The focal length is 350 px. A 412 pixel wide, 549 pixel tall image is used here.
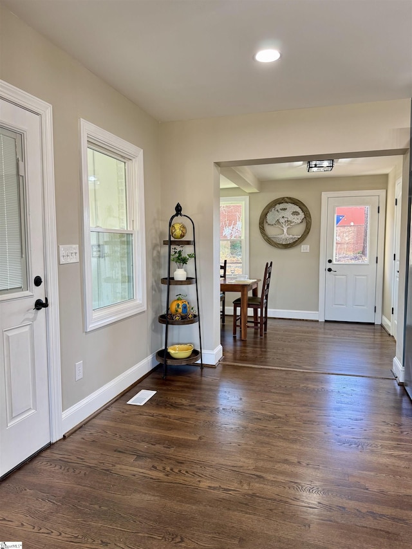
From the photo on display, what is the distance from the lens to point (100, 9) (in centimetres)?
186

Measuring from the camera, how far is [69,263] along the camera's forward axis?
2.36 metres

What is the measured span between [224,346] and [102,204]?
2.45m

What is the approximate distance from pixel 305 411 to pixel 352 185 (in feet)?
14.1

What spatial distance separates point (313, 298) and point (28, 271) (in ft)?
16.3

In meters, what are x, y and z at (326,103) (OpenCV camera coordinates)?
(1.05, -1.49, 3.09)

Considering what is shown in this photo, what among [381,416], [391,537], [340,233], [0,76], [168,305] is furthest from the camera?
[340,233]

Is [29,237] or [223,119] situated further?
[223,119]

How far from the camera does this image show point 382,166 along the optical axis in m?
5.03

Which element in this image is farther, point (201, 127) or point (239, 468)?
point (201, 127)

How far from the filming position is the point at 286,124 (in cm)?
329

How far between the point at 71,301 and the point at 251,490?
157cm

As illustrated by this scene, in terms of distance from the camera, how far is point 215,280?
373 centimetres

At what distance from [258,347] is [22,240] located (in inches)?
125

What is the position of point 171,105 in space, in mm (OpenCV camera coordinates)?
(-309, -1514, 3180)

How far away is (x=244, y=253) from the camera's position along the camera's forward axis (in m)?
6.42

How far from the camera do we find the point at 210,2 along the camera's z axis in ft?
5.93

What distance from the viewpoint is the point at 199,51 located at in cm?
227

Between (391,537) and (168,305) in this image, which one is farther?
(168,305)

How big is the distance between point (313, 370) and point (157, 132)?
9.49 ft

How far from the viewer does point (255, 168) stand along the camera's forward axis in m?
5.16

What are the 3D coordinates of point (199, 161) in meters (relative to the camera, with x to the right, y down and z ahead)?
(-0.06, -1.13, 3.57)

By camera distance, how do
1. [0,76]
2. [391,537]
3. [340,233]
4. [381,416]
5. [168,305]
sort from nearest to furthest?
[391,537], [0,76], [381,416], [168,305], [340,233]
